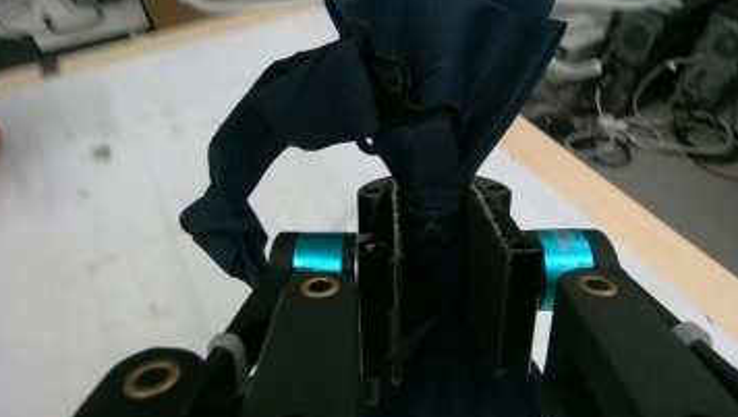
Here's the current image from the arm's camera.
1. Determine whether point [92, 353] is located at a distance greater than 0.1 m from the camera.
yes
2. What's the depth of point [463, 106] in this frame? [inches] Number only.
3.8
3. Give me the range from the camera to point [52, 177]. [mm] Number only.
432
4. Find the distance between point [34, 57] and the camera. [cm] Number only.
41.0
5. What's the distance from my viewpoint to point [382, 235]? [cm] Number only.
8.8
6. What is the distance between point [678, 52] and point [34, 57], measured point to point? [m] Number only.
1.658
